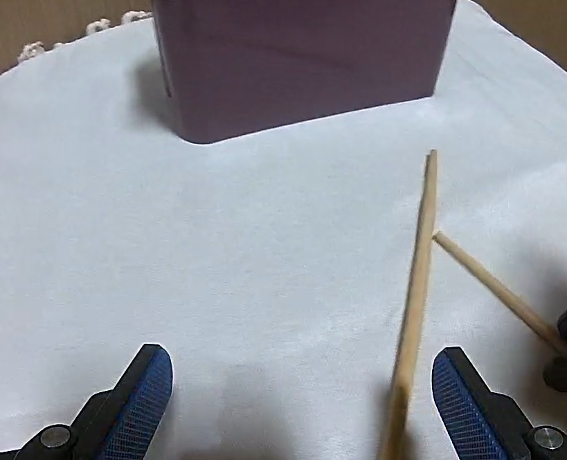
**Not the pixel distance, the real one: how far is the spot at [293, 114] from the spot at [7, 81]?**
approx 25.7 cm

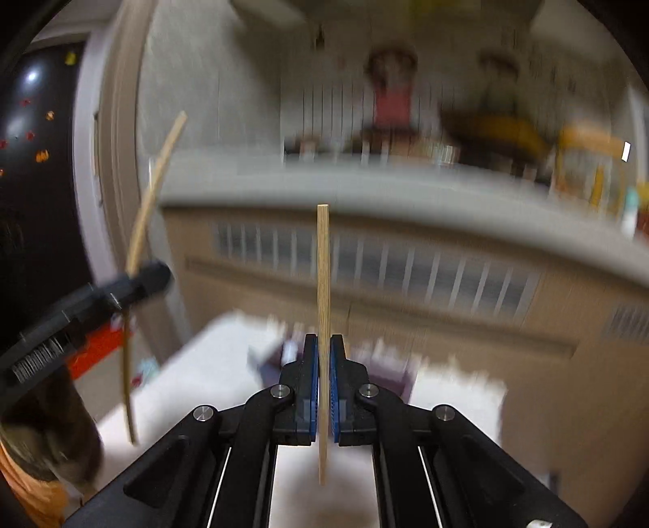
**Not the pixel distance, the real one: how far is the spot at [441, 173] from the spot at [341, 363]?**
approx 26.1 cm

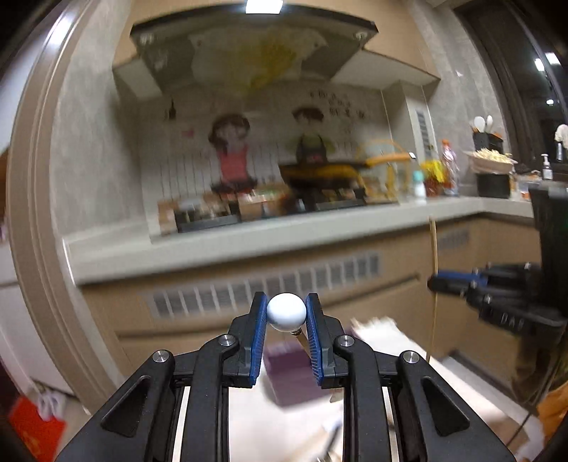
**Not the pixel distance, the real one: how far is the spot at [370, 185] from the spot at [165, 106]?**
approx 115.0 cm

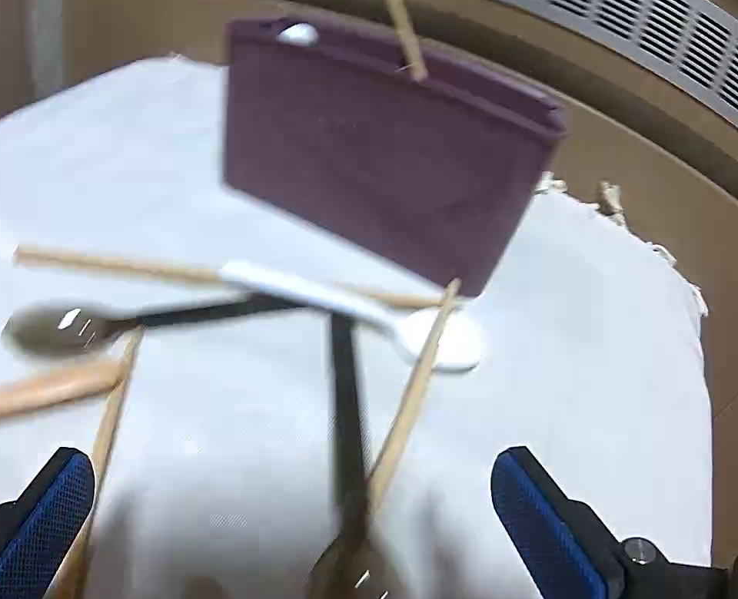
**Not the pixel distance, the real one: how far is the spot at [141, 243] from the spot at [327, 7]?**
approx 29.2 cm

